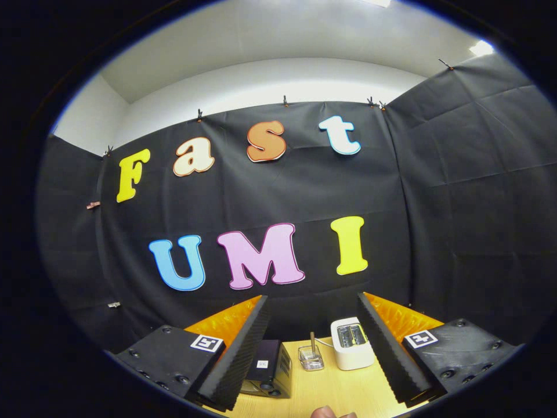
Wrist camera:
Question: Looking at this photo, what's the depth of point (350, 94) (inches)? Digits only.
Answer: 43.3

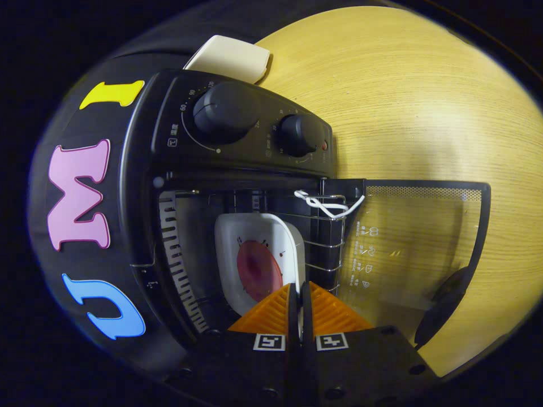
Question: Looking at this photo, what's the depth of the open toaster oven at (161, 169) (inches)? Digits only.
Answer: 3.0

